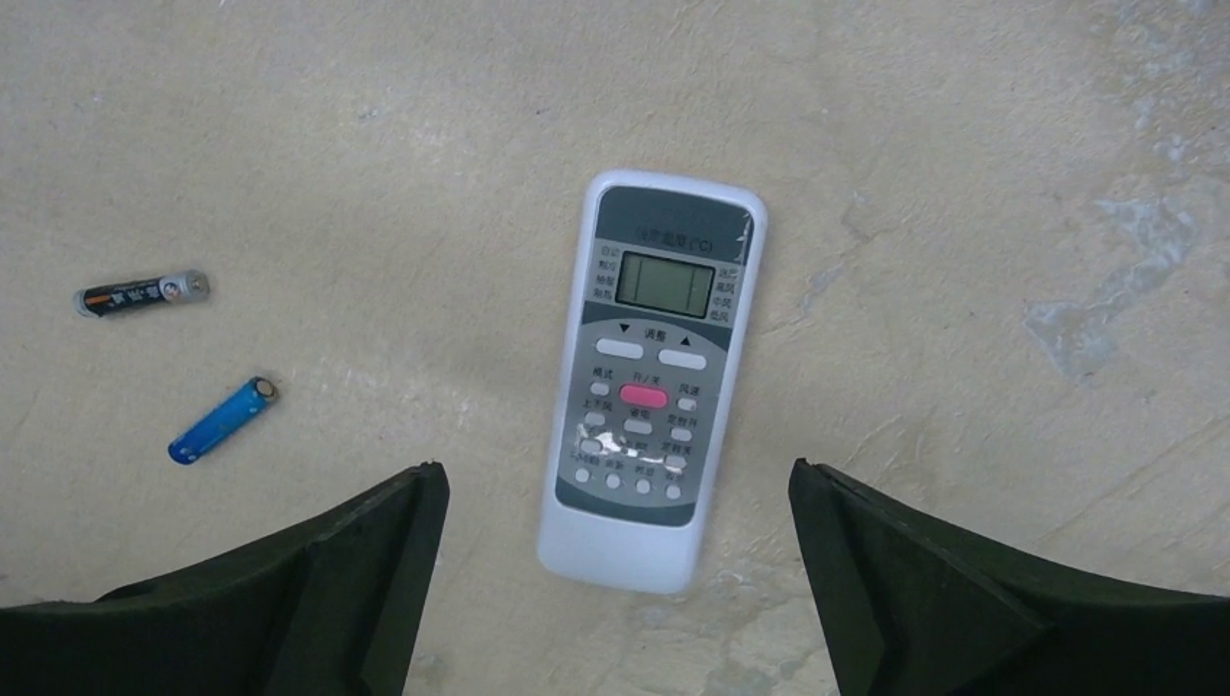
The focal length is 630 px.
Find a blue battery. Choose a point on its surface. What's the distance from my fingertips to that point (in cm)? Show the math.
Where the fingertips would meet: at (618, 468), depth ~ 14.8 cm
Blue battery: at (254, 398), depth ~ 21.1 cm
Forward = object depth - fingertip depth = 21.1 - 14.8 = 6.3 cm
Right of the fingertips ~ -12.4 cm
Down from the fingertips ~ -1.2 cm
Straight-line distance = sqrt(forward**2 + right**2 + down**2) = sqrt(6.3**2 + (-12.4)**2 + (-1.2)**2) = 14.0 cm
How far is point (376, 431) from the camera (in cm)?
22.0
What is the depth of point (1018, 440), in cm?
20.5
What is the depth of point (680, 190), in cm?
18.1
